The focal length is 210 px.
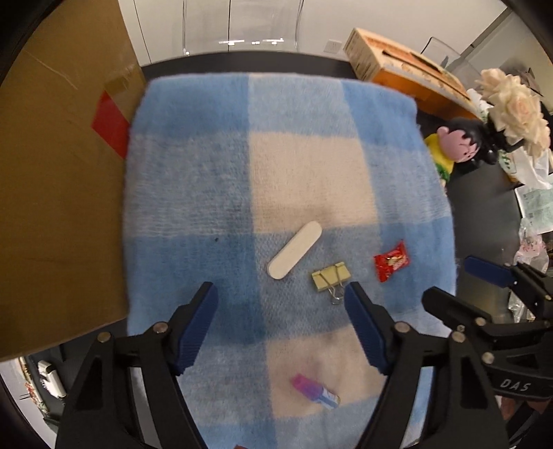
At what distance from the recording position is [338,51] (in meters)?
0.296

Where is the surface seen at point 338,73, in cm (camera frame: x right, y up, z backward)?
(9.9, 26.7, -28.4)

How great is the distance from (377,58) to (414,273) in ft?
1.041

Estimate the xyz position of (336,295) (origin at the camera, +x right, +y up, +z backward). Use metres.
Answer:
(0.052, -0.064, -0.190)

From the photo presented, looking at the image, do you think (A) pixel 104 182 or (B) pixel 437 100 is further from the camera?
(B) pixel 437 100

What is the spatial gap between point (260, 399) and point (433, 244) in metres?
0.264

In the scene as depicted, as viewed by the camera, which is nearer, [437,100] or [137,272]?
[137,272]

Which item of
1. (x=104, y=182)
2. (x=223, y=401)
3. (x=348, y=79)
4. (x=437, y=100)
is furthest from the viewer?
(x=437, y=100)

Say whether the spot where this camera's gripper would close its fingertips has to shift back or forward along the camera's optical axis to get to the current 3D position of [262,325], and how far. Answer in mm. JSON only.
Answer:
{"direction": "forward", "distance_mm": 43}

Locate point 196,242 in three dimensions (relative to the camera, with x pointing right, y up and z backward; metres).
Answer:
(-0.070, -0.011, -0.167)

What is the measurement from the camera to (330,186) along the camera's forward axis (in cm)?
20.7

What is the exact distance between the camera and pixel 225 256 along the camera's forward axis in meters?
0.174

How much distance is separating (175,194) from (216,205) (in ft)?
0.129

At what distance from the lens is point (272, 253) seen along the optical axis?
0.186 m

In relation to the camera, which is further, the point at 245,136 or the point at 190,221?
the point at 245,136

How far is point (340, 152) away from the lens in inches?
8.54

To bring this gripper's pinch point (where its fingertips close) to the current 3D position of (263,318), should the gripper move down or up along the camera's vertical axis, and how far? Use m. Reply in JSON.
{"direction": "down", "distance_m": 0.044}

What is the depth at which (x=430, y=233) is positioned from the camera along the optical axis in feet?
0.719

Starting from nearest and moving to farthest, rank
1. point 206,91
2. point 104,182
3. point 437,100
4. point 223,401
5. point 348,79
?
point 104,182, point 223,401, point 206,91, point 348,79, point 437,100

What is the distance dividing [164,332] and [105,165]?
0.144 m

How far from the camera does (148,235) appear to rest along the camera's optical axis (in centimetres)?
15.2

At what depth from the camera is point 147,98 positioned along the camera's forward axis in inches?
6.94

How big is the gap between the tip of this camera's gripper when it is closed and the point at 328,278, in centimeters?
7.0

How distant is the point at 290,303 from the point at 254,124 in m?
0.182

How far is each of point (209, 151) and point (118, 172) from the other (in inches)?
3.58

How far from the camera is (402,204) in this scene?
0.220 meters

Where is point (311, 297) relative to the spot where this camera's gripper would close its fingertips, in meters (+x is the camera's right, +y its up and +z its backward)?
(0.028, -0.029, -0.056)
